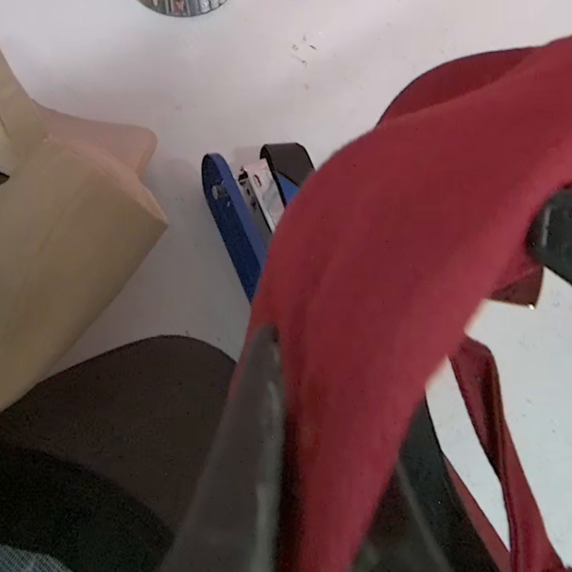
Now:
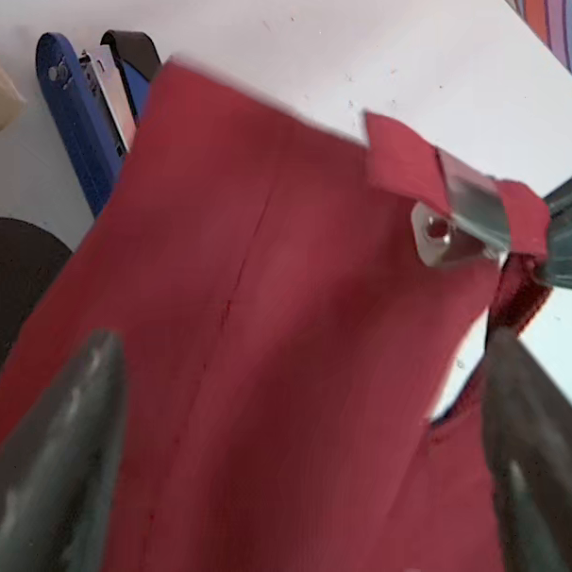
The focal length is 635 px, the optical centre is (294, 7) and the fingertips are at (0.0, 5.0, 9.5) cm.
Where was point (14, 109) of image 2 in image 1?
[160, 224]
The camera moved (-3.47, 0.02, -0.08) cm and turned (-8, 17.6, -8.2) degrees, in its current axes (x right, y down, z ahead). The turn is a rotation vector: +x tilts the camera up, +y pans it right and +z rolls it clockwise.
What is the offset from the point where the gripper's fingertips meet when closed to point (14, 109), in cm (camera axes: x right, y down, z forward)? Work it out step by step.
In image 1: (160, 224)
Lens distortion: small
Without the rotation = (160, 224) rotated by (8, -17.6, 8.2) degrees = (-83, 112)
Disparity in x = -83 - 14 = -97 px
Pixels from centre = -83 - 294 = -377 px
Depth = (focal length * move right - pixels from centre * move ahead) / disparity = (635 * (-3.47) - (-377) * (-0.08)) / (-97) = (-2203.45 - 30.16) / (-97) = -2233.61 / (-97) = 23.0 cm
Right of the camera ≈ -10.2 cm
Down from the camera ≈ 3.5 cm
From the fingertips = (right, down, depth) - fingertips = (-10.2, 3.5, 23.0) - (0.0, 5.0, 9.5) = (-10.2, -1.5, 13.5) cm
Would the fingertips close on that exact spot? no
